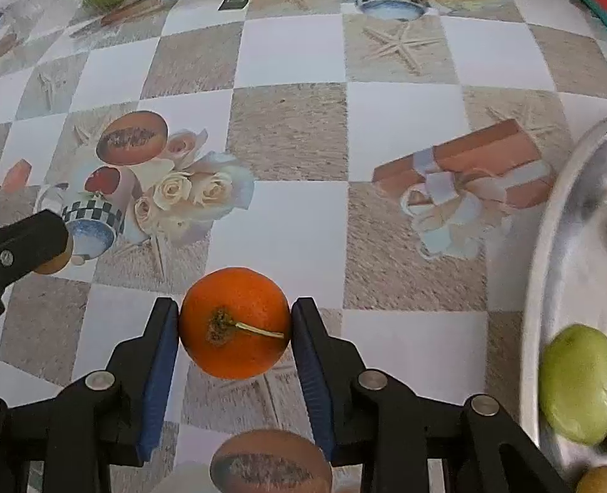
Let me know the depth of point (399, 158). I need it in centimetres.
Answer:
18.3
i need the depth for point (181, 259)
I need it in centimetres.
Answer:
18.2
depth of point (380, 383)
I need it in centimetres.
Answer:
8.3
how far away is point (65, 68) from the camera in this shot
I need it in centimetres.
Answer:
24.4
How much more depth does point (485, 322) have than point (385, 416) (centimetres)?
Answer:
8.1
